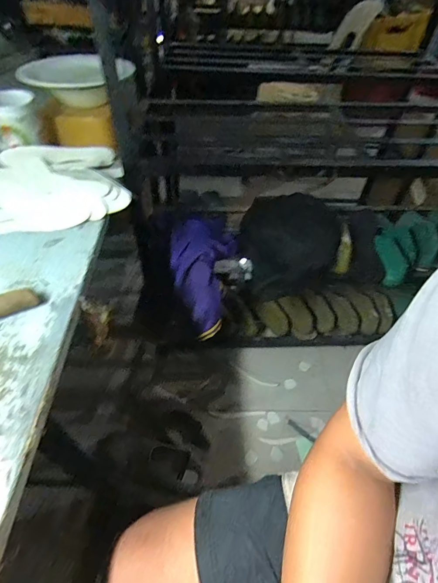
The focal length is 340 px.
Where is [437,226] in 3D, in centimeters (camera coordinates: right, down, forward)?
(58.9, -17.6, 92.0)

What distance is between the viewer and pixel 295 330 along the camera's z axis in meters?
1.108

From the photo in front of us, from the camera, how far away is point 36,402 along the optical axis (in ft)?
1.202

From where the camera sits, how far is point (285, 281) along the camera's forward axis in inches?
33.83

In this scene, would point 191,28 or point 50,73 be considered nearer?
point 50,73

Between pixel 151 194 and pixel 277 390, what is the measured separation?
680 millimetres

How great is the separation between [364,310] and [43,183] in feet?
3.128

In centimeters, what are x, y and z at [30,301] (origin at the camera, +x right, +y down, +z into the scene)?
(-23.9, 1.3, 43.3)

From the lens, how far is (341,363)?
42.68 inches

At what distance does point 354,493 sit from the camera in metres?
0.331

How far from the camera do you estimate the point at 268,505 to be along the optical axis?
401mm

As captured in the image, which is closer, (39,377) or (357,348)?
(39,377)

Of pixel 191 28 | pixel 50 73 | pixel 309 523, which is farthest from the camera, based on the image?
pixel 191 28

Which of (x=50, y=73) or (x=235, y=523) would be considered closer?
(x=235, y=523)

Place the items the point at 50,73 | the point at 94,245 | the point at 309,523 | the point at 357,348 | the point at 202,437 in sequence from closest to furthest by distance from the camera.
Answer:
the point at 309,523 < the point at 94,245 < the point at 50,73 < the point at 202,437 < the point at 357,348

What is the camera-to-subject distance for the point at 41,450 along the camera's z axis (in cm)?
83.7

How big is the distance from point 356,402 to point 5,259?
506mm

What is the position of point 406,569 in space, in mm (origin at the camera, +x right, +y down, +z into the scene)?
(166, 246, 301)

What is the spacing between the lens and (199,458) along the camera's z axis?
0.891 metres

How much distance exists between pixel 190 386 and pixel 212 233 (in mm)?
475

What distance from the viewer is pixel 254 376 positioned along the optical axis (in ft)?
3.507

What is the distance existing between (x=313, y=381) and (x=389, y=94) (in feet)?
2.966

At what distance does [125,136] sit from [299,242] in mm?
483
